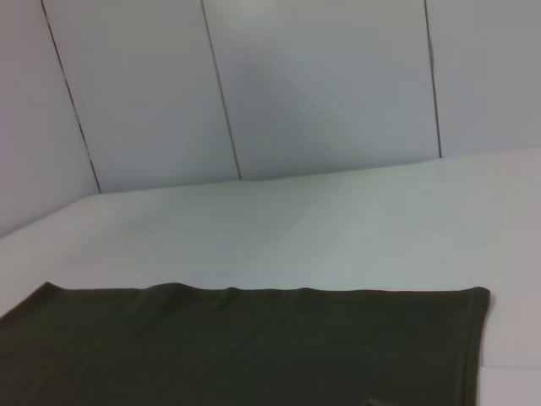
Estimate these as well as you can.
1. Can you tell me which is farther away, the point at 21,249 or the shirt located at 245,346?
[A] the shirt located at 245,346
[B] the point at 21,249
B
2. Where along the depth axis is the point at 155,355, counting from the camera?
[A] 22.1 centimeters
[B] 31.7 centimeters
[C] 45.5 centimeters
[D] 65.4 centimeters
C
3. So how far away from us is the point at 89,89 in this picture?
[A] 69.8 centimeters
[B] 43.9 centimeters
[C] 176.2 centimeters
[D] 110.9 centimeters
D
4. Looking at this photo, what's the depth of the point at 65,40?
[A] 108.4 centimeters
[B] 160.1 centimeters
A
5. For this image, determine the depth of the point at 61,204.
[A] 112.0 centimeters
[B] 180.4 centimeters
[C] 290.4 centimeters
A
6. Quick sanity check: the point at 73,333 more than 30 centimeters out from the camera?
[A] Yes
[B] No
A
7. Please tell me the depth of the point at 204,322 as seen from the camera.
[A] 196.6 centimeters
[B] 49.6 centimeters
[C] 98.8 centimeters
B
8. Estimate the real-world distance between the point at 61,204 and the shirt located at 245,346.
[A] 81.9 centimeters
[B] 133.8 centimeters
A
